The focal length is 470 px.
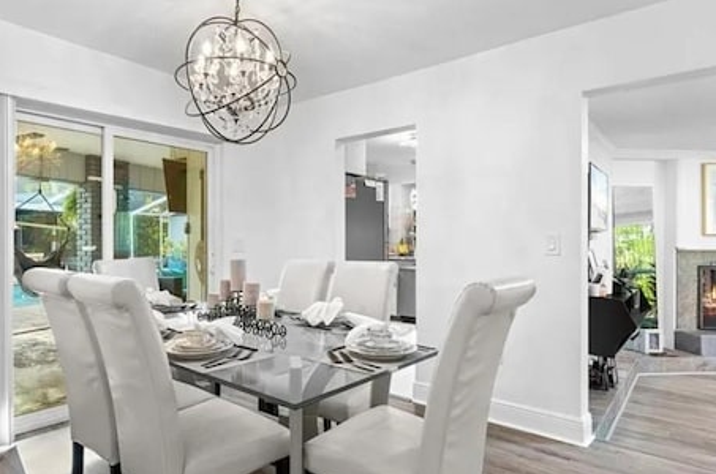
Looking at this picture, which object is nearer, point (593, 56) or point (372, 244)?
point (593, 56)

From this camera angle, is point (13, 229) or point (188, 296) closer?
point (13, 229)

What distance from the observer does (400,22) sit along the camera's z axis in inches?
109

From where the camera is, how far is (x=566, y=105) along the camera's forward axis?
9.62 ft

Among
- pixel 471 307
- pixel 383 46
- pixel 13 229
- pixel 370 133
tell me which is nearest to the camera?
pixel 471 307

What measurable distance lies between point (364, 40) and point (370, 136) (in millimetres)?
961

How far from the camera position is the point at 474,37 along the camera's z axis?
3008 mm

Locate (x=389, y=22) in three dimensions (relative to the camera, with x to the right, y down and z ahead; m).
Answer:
(0.17, -1.24, 2.77)

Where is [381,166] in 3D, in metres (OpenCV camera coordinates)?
(0.33, -1.05, 7.07)

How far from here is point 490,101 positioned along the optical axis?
319cm

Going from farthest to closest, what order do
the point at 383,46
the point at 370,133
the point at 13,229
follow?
1. the point at 370,133
2. the point at 383,46
3. the point at 13,229

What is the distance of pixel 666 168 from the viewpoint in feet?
19.0

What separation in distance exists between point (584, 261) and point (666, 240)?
11.6 feet

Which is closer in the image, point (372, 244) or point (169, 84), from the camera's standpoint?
point (169, 84)

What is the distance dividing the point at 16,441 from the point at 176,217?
195 cm

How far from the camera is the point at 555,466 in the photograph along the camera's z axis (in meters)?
2.52

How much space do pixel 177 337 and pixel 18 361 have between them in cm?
186

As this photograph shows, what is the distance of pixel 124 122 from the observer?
10.8 feet

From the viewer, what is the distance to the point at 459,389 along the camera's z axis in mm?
1408

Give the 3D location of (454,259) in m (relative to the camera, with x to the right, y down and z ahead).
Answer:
(0.65, 0.16, 3.32)

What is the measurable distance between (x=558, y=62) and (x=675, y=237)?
3724 mm

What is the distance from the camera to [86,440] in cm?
183

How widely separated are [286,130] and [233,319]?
2.40 meters
